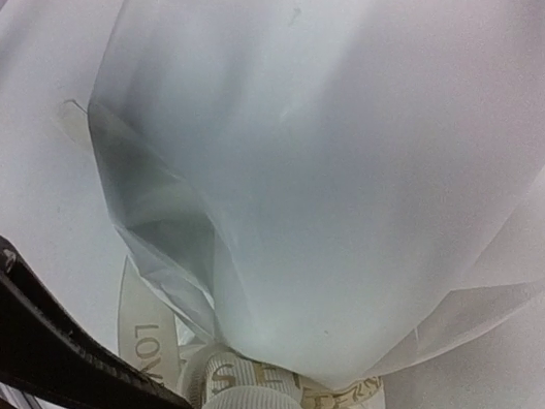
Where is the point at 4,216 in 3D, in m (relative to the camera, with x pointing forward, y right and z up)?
(0.255, -0.239, -0.011)

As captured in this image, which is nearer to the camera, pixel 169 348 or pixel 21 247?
pixel 169 348

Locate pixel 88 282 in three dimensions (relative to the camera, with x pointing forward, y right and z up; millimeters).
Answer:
(203, -118, -50)

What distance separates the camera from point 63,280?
8.33 inches

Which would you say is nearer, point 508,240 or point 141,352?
point 141,352

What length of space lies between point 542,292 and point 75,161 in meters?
0.293

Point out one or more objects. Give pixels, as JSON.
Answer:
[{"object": "paper", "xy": [341, 161]}]

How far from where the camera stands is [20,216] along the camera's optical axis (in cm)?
24.5

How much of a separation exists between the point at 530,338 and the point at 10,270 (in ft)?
0.627

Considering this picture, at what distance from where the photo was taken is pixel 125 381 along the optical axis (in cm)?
6.4

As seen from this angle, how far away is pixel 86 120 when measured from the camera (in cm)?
23.8

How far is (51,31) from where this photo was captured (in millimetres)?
302

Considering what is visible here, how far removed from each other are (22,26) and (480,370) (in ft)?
1.837

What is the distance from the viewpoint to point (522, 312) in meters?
0.124

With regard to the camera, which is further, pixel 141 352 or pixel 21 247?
pixel 21 247

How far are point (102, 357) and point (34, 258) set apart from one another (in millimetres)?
219

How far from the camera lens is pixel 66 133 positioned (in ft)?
0.799

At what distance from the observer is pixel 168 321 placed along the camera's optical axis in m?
0.120
